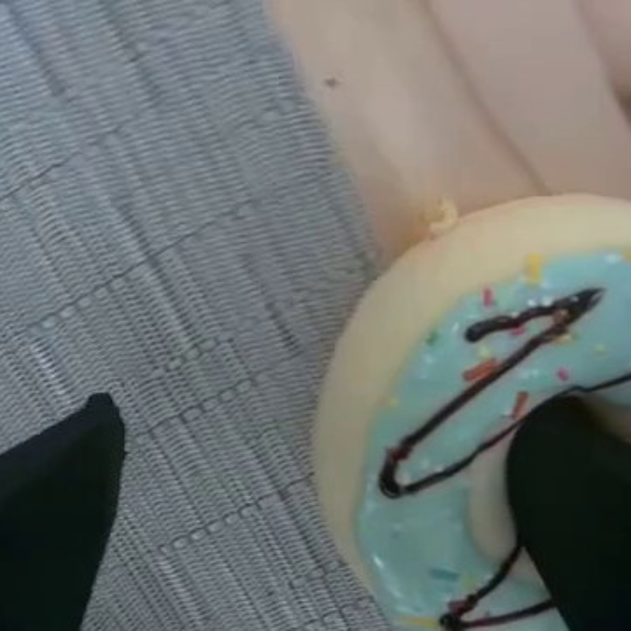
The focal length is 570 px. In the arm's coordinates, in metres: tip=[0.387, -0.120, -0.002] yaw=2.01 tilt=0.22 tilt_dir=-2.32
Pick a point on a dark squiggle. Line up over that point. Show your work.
Dark squiggle: at (575, 305)
Spot straight below the gripper: (307, 403)
Error right in the image ≈ 0.039 m
Error up in the image ≈ 0.024 m
Image right, in the arm's axes = (cos(yaw), sin(yaw)) = (cos(2.01), sin(2.01)) = (-0.425, 0.905)
Image up, in the arm's axes = (-sin(yaw), cos(yaw)) = (-0.905, -0.425)
Move = error right * image right + error up * image up = 0.039 * (-0.425, 0.905) + 0.024 * (-0.905, -0.425) = (-0.038, 0.025) m
Goal = tip + move = (0.387, -0.120) + (-0.038, 0.025) = (0.349, -0.095) m
Length of the move = sqrt((-0.038)^2 + 0.025^2) = 0.045 m
Lined up to begin with (within 0.02 m)? 0.045 >= 0.02, so no
